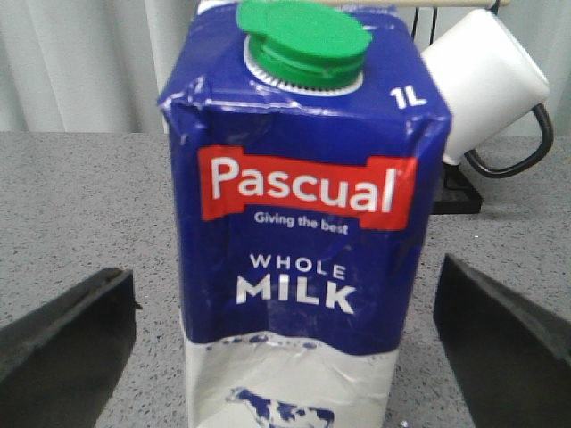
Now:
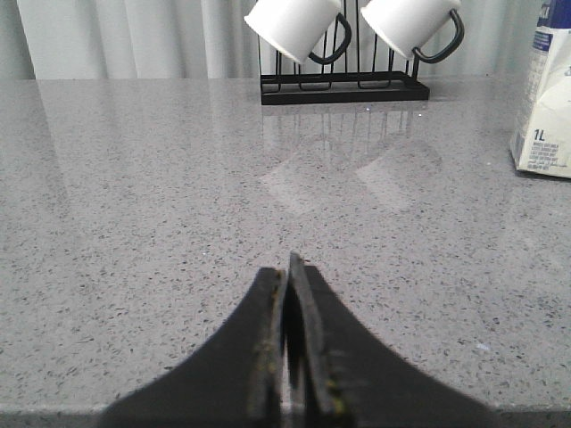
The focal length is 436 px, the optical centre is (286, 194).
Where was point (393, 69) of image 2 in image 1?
hidden
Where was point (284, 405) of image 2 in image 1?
out of view
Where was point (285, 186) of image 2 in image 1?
out of view
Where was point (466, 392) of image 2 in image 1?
out of view
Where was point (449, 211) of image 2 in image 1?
out of view
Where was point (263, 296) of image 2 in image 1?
on the gripper
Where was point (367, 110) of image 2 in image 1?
hidden
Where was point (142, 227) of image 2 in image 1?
out of view
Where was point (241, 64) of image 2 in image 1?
hidden
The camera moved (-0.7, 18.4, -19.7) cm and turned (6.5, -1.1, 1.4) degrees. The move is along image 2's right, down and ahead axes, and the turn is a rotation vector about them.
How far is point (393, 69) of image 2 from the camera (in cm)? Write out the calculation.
Match in image 1: hidden, so can't triangulate
Depth by eye ≈ 74.1 cm
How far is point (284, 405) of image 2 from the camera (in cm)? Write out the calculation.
Match in image 1: out of view, so can't triangulate
Depth by eye ≈ 19.7 cm
